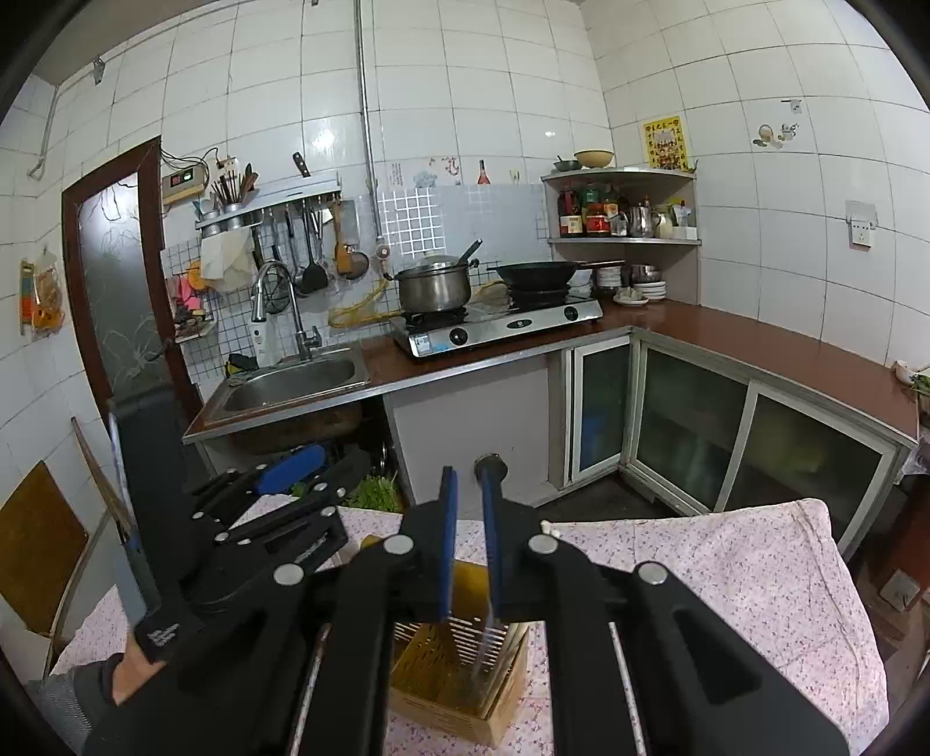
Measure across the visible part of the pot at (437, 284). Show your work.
Physical size ≈ 17.8 cm
Edges: (433, 258), (451, 309)
Apparent size = √((451 − 433)² + (309 − 258)²) = 54 px
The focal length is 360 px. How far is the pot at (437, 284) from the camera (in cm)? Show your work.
Depth = focal length × physical size / apparent size = 360 × 17.8 / 54 = 118.7 cm
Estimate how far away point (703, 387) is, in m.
1.022
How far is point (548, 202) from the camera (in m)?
1.591
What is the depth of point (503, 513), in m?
0.096
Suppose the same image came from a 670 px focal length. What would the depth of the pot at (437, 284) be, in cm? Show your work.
Depth = focal length × physical size / apparent size = 670 × 17.8 / 54 = 220.9 cm
